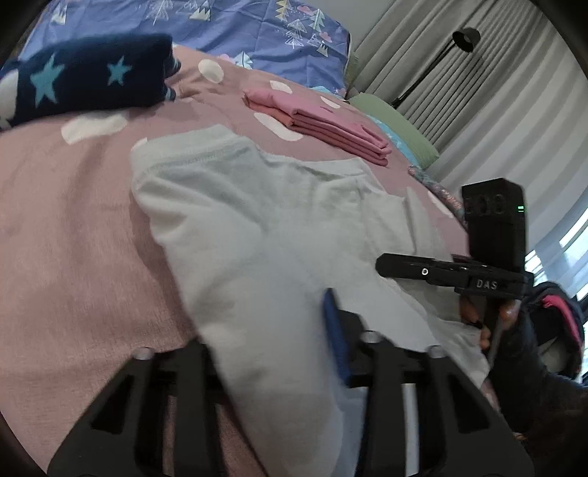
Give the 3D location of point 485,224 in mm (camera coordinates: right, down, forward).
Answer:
(192, -14, 162)

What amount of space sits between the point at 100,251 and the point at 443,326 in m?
0.256

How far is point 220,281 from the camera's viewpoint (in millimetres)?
84

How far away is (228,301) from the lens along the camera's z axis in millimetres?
83

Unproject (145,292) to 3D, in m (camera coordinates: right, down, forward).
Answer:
(-0.064, 0.024, 0.082)

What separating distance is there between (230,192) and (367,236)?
112 mm

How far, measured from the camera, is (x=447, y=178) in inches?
37.34

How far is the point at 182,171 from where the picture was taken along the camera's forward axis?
95 millimetres

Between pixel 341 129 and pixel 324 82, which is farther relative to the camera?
pixel 324 82

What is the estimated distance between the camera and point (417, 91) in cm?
91.2

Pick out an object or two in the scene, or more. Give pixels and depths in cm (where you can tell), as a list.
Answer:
- pink spotted bedspread (74,228)
- navy star-patterned garment (92,76)
- pale grey-green garment (265,228): 12.5 cm
- floor lamp (463,37)
- blue patterned sheet (257,33)

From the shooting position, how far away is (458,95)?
727mm

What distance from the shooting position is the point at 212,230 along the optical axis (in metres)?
0.092

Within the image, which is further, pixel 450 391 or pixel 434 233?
pixel 434 233

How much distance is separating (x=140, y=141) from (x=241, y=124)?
10.3 centimetres

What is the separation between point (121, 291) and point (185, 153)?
73 millimetres

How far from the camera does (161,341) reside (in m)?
0.075
